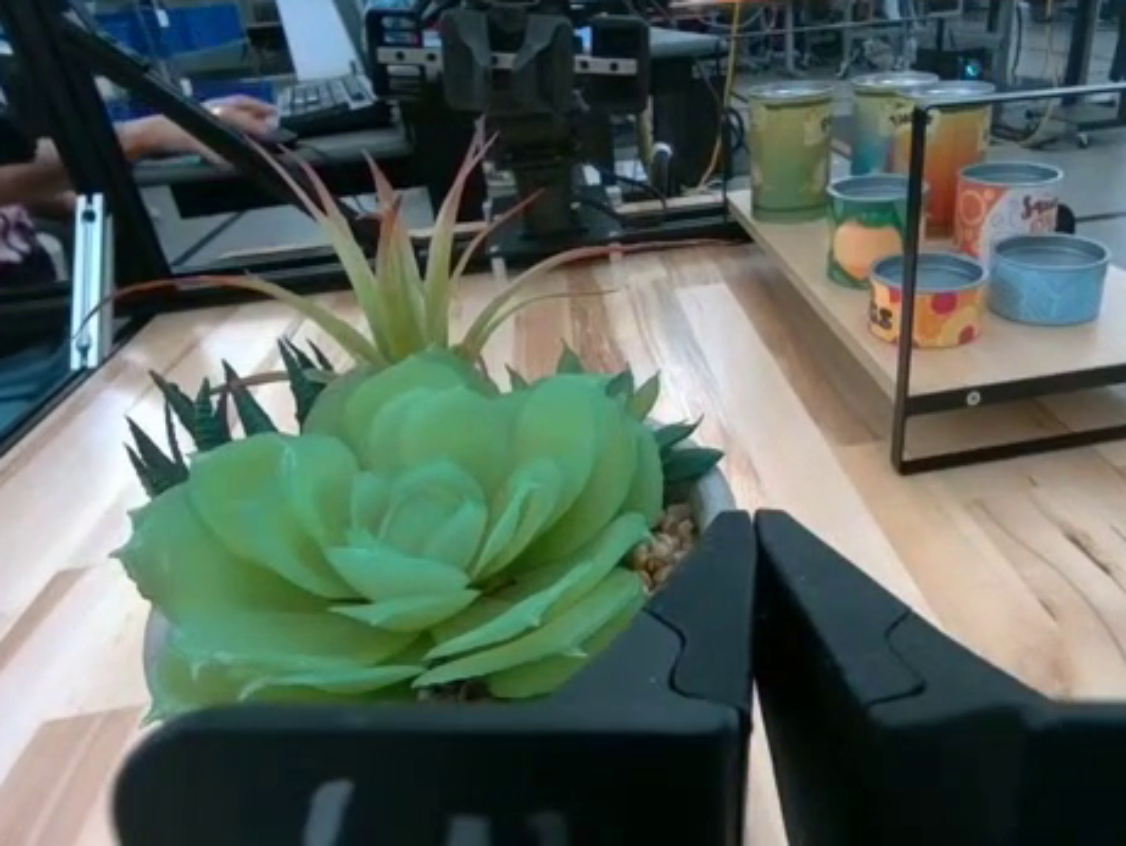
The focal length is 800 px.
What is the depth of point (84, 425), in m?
0.510
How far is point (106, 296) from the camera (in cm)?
65.1
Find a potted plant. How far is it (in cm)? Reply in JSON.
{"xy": [410, 549], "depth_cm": 13.0}
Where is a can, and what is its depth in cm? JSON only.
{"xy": [790, 103], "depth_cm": 60.9}
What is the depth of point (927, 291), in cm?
41.4
